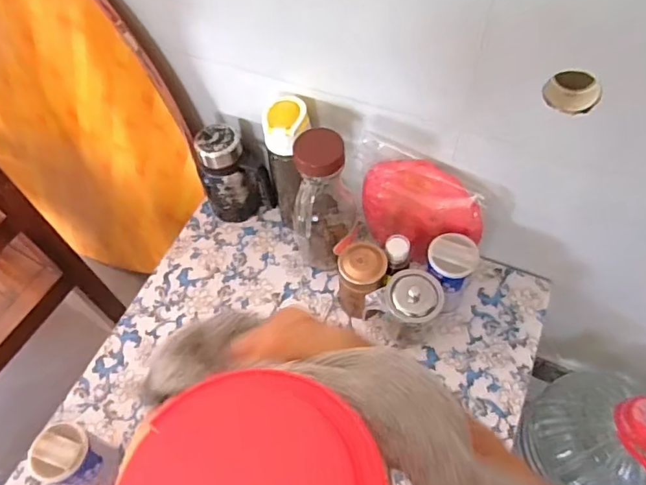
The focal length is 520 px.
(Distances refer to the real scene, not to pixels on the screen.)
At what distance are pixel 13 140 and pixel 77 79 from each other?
0.40 meters

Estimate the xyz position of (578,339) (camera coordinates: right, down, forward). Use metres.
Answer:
(0.440, 0.167, 0.916)

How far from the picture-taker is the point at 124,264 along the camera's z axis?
1.38 metres

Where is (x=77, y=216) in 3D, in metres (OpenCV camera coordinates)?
(-0.626, -0.065, 1.309)

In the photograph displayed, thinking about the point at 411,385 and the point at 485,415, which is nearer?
the point at 411,385

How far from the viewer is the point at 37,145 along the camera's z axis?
1.09 m

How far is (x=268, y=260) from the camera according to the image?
84.4 centimetres

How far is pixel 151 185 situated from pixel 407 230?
1.632 ft

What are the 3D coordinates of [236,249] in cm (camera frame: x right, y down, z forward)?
(-14.4, 1.1, 85.9)

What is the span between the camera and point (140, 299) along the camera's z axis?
82.0cm

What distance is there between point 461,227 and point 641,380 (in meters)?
0.46

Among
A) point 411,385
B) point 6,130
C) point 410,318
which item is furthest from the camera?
point 6,130

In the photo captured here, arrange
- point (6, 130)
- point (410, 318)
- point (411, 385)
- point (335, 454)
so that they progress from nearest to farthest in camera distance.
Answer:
point (335, 454) → point (411, 385) → point (410, 318) → point (6, 130)

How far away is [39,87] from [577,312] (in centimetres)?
98.8

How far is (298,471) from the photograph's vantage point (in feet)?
0.58

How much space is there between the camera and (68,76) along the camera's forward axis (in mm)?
824

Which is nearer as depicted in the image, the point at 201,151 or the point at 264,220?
the point at 201,151

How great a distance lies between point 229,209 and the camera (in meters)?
0.87

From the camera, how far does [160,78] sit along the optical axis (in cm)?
75.6

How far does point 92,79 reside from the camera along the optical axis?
798mm

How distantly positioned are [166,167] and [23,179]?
22.51 inches

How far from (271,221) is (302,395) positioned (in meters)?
0.70

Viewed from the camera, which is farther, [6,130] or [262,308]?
[6,130]
